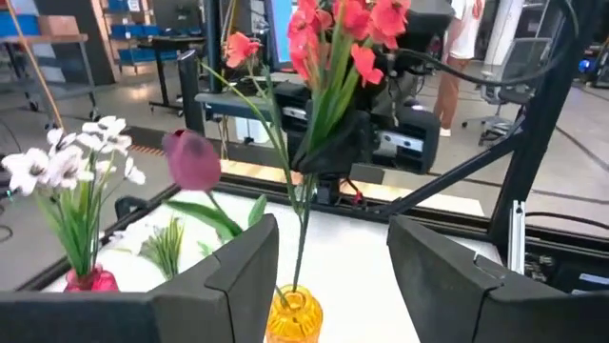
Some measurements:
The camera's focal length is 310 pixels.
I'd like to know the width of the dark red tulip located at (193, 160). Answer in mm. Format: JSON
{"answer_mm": 31}
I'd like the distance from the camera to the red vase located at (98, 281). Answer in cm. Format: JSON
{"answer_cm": 34.2}
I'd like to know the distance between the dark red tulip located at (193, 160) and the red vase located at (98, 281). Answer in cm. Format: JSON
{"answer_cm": 24.9}
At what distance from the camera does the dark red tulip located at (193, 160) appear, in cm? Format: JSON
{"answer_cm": 20.2}
